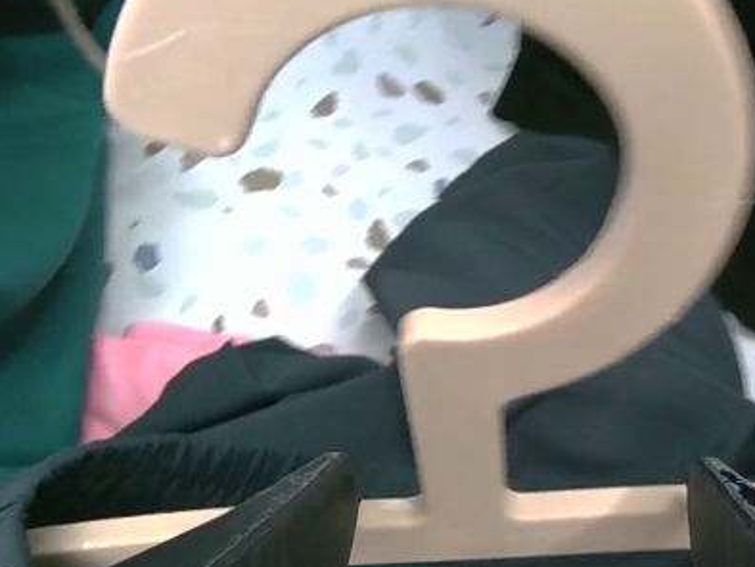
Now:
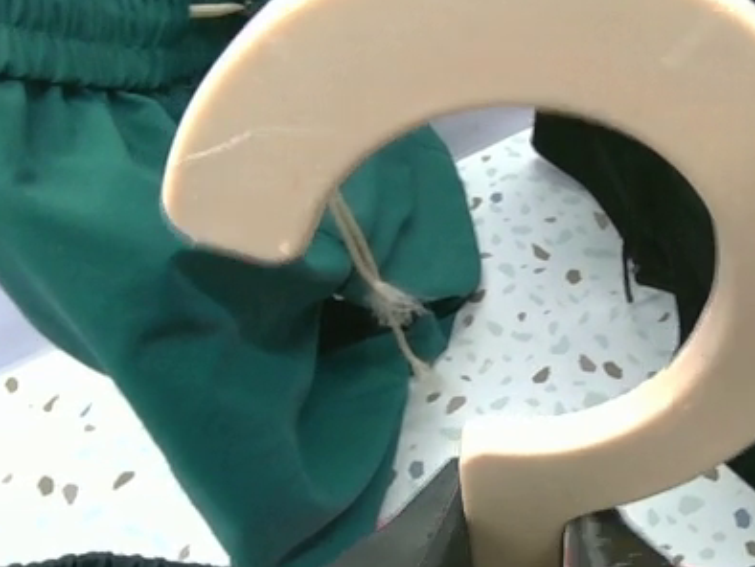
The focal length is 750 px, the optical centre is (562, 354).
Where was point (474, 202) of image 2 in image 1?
out of view
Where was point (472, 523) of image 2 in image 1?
moved
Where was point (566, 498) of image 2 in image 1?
moved
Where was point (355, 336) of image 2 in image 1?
out of view
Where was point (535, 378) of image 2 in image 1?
[316, 109]
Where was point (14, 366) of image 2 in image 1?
out of view
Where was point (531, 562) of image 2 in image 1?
moved
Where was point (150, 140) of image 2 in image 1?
out of view
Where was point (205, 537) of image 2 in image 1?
out of view
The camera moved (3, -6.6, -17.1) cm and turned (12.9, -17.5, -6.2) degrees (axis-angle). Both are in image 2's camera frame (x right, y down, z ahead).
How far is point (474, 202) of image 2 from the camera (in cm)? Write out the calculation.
In image 1: out of view, so can't triangulate
Estimated depth ≈ 77.2 cm
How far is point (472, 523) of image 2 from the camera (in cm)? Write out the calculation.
In image 1: it moved, so can't triangulate
Estimated depth ≈ 11.7 cm
